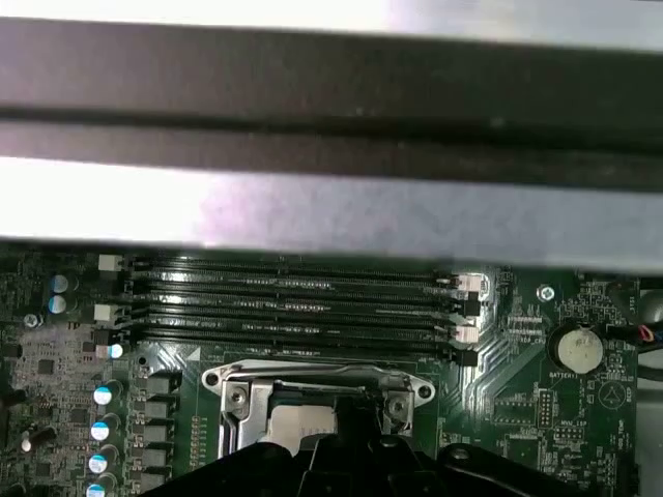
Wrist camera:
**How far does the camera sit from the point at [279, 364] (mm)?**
182

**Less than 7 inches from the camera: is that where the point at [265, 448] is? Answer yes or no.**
yes

